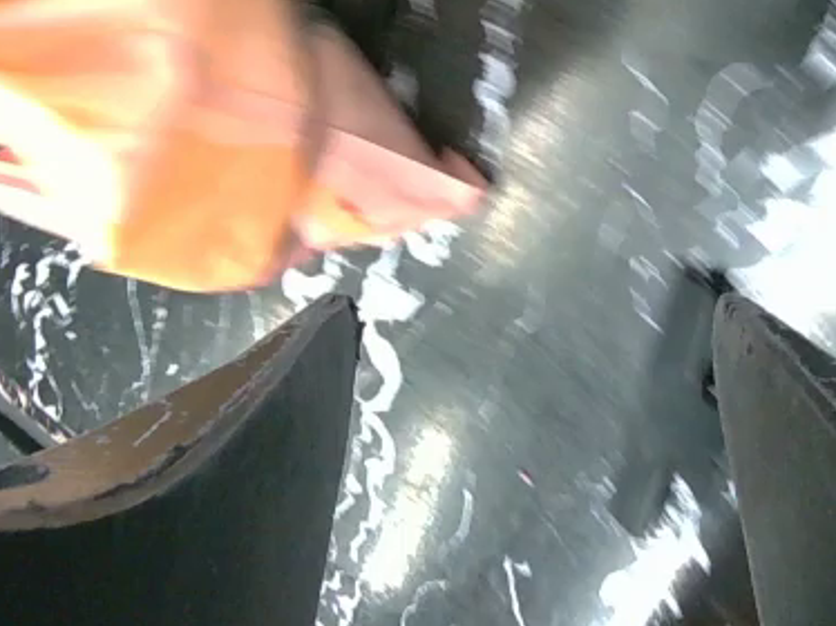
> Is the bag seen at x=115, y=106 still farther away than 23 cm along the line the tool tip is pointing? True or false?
false
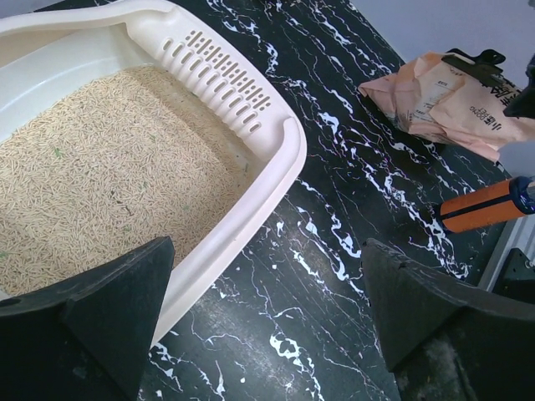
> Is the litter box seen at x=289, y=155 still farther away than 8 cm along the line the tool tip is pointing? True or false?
true
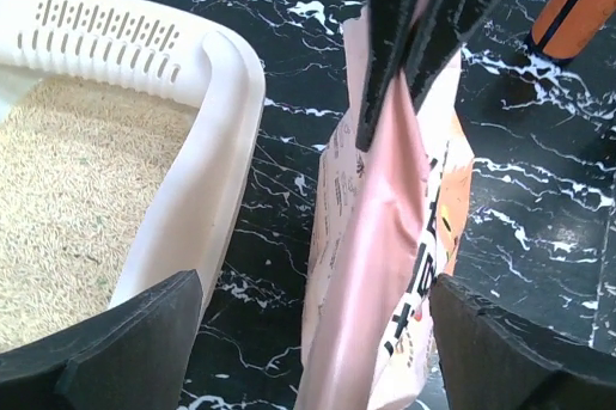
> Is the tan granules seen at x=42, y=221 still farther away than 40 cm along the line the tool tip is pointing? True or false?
false
